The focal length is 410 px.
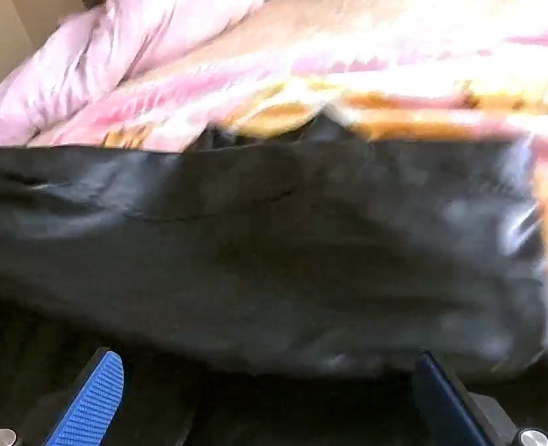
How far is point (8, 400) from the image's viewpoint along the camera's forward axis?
22.8 cm

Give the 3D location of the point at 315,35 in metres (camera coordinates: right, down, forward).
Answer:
(0.088, -0.400, 0.806)

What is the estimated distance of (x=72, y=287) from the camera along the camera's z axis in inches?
7.25

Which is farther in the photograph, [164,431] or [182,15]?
[182,15]

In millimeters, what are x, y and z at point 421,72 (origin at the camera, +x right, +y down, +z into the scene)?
(195, -200, 490)

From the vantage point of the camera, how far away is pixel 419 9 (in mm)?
825

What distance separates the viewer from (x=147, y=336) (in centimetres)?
17.2

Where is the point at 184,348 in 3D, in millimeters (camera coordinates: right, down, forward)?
(-39, 53, 166)

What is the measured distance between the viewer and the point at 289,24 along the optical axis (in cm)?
94.8

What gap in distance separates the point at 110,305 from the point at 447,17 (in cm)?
84.7

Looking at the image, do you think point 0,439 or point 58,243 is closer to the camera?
point 0,439

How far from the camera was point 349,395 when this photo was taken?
0.194 meters

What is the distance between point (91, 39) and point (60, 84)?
142 mm

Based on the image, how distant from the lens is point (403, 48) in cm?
57.2

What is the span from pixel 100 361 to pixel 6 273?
0.129 m

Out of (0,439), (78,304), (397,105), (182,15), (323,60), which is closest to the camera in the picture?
(0,439)

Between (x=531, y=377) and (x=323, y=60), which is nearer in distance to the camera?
(x=531, y=377)

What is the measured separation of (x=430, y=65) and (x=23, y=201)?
1.676ft

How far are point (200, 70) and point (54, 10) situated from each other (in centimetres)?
229.3

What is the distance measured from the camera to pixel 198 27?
38.45 inches

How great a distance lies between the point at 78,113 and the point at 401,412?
868 mm

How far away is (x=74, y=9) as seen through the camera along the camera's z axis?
2181 mm

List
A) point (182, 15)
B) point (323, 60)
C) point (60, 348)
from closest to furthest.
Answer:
point (60, 348), point (323, 60), point (182, 15)
